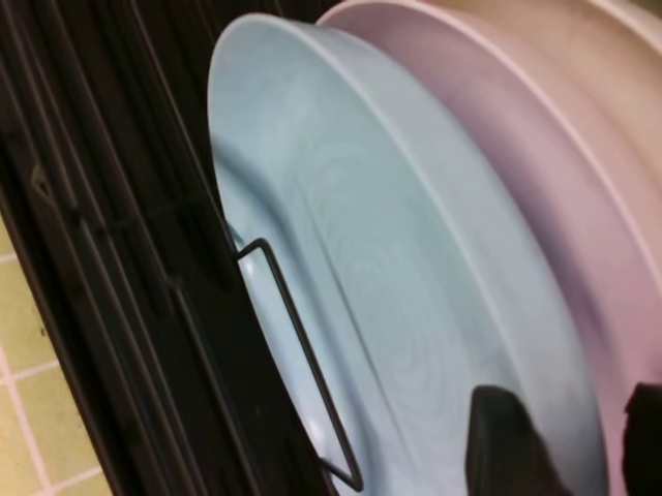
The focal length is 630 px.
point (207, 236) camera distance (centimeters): 27.9
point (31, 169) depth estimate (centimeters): 26.5
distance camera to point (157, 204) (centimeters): 27.5
